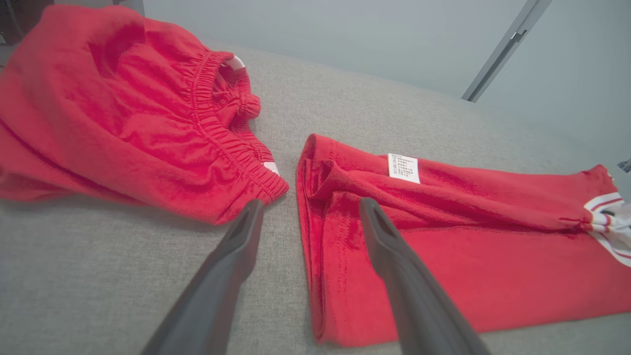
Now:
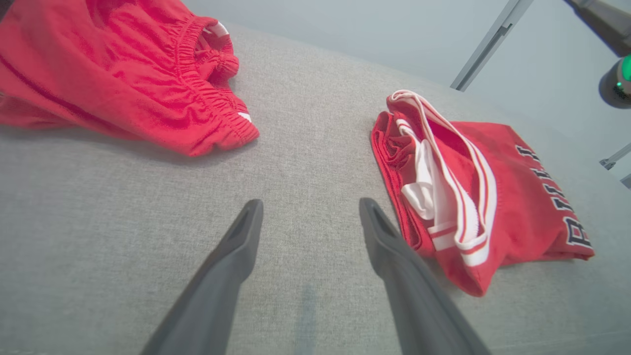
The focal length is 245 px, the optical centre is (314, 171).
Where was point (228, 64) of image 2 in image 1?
[250, 107]
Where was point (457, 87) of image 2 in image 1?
[469, 97]
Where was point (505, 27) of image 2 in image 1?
[519, 34]
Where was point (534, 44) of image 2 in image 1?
[549, 50]
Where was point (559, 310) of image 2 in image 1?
out of view
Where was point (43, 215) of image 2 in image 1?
[56, 309]
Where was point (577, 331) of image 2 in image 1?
out of view
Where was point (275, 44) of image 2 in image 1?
[290, 69]
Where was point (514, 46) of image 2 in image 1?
[529, 53]
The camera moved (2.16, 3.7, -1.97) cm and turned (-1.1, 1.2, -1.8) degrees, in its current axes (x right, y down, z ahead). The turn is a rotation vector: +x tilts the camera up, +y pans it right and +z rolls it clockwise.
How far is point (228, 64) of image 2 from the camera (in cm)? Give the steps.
Same point in image 1: (250, 107)
Lens distortion: small
Corrected for the turn = (250, 107) rotated by (1.1, -1.2, 1.8) degrees = (246, 99)
Shift in y = 99 - 64 = 35 px
Pixels from centre = 99 - 171 = -72 px
Depth = (focal length * move down - pixels from centre * move ahead) / shift = (245 * 3.7 - (-72) * (-1.97)) / 35 = (906.5 - 141.84) / 35 = 764.66 / 35 = 21.8 cm
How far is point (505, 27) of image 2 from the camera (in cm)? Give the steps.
Same point in image 1: (519, 34)
Lens distortion: too large to triangulate
Estimated depth ~ 67.0 cm
